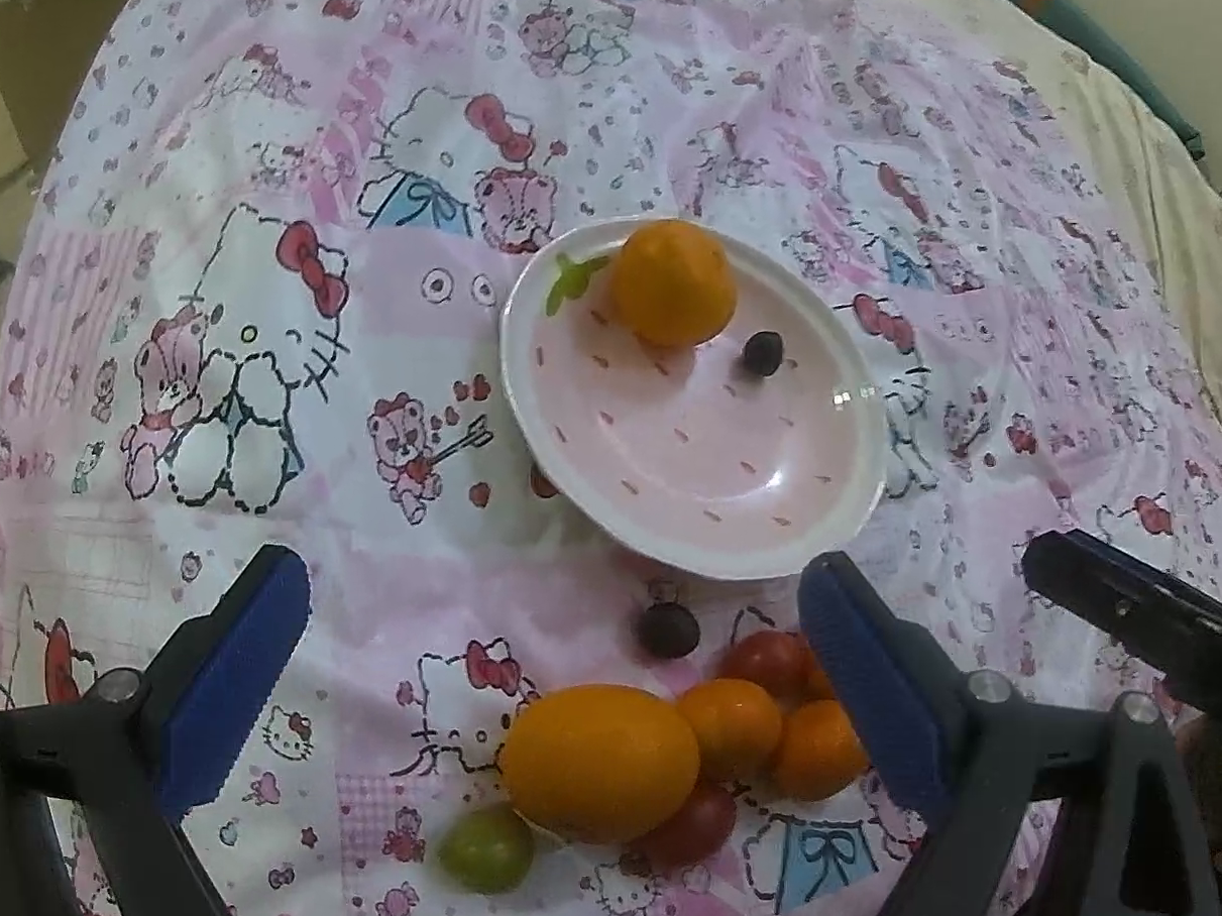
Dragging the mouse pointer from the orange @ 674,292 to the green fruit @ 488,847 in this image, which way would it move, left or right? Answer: Left
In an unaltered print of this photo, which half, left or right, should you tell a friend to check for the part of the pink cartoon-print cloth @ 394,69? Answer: Left
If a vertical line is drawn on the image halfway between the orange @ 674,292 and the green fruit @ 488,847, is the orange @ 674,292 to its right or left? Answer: Right
